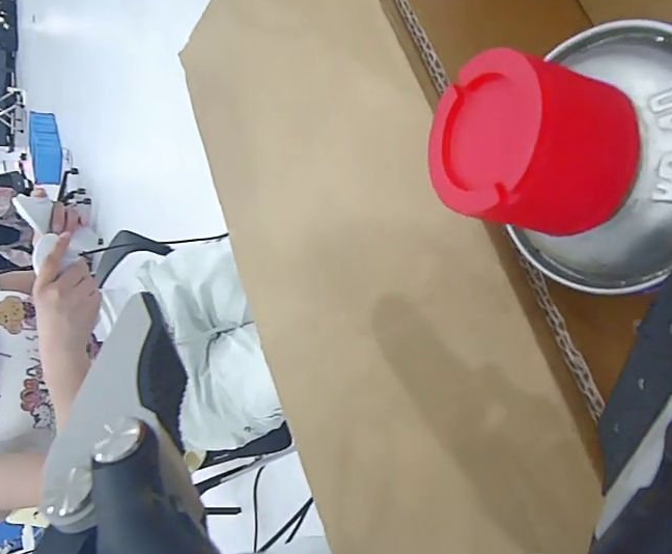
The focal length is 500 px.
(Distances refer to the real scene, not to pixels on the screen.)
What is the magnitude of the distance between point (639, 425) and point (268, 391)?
0.740 metres

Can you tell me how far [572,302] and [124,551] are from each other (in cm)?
11.7

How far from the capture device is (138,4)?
2.700 metres

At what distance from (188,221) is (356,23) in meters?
2.294

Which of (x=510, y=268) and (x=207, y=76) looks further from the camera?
(x=207, y=76)

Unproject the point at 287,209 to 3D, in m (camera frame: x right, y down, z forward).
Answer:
(-0.020, -0.027, 0.204)

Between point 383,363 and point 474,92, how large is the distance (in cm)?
9.9

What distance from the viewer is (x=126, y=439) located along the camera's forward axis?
0.085 m

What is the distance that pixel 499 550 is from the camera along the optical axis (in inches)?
5.43

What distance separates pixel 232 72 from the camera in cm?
22.8

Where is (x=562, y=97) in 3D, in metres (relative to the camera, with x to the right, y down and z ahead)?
(0.041, -0.033, 0.085)

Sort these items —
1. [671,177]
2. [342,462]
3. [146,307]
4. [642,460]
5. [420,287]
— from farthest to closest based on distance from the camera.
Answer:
[342,462]
[420,287]
[146,307]
[671,177]
[642,460]

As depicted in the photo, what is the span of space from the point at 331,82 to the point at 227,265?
2.283 ft

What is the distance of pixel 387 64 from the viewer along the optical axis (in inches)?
6.39

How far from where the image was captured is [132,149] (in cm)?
290.1

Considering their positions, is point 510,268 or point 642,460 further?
point 510,268

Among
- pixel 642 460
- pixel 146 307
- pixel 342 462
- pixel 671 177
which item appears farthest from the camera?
pixel 342 462

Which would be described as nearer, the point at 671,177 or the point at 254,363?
the point at 671,177

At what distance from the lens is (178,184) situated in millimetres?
2434

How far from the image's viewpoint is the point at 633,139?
95mm

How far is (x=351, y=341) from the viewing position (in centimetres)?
18.0

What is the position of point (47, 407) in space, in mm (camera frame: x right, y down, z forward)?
(-419, 189, 783)

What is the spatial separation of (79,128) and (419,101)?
4.095 metres
